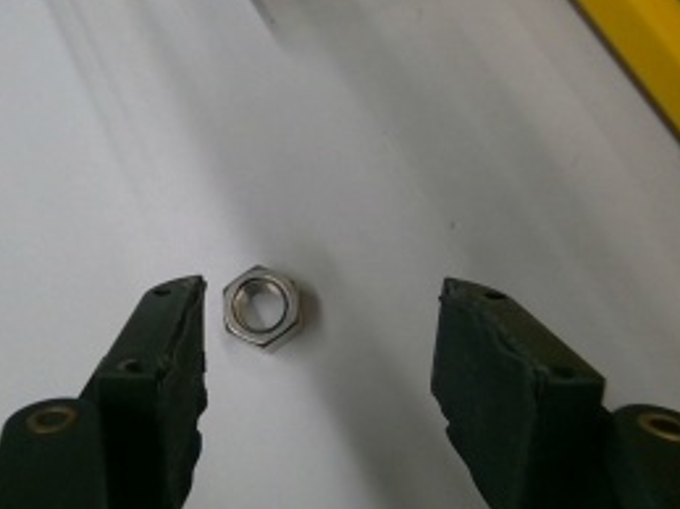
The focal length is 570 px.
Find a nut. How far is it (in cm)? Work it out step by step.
Location: (263, 334)
Opposite edges: (225, 288), (300, 326)
Apparent size = √((300 - 225)² + (326 - 288)²) = 84 px
True size ≈ 2.4 cm
Distance = focal length · true size / apparent size = 570 · 2.4 / 84 = 16.3 cm
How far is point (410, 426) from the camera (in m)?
0.15
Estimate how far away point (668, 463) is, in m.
0.06
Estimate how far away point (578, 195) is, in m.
0.16
